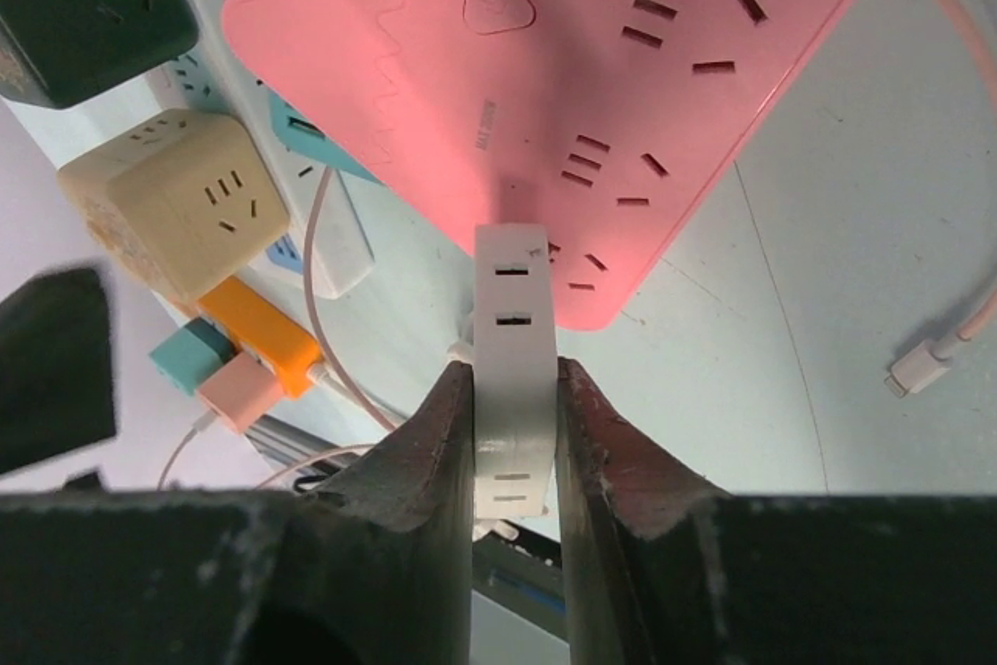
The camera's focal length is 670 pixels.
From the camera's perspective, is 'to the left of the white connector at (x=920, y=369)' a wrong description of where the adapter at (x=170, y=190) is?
no
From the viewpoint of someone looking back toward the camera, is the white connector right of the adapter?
no
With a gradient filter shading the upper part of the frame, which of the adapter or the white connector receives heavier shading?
the adapter
